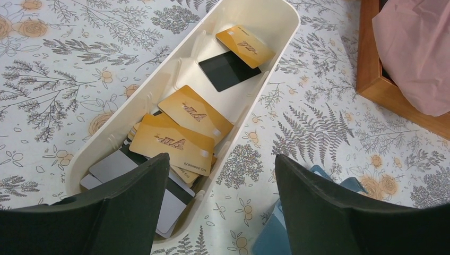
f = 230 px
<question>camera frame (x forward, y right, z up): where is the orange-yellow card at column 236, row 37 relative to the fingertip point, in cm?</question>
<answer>(20.2, 1.9, 16.1)</answer>
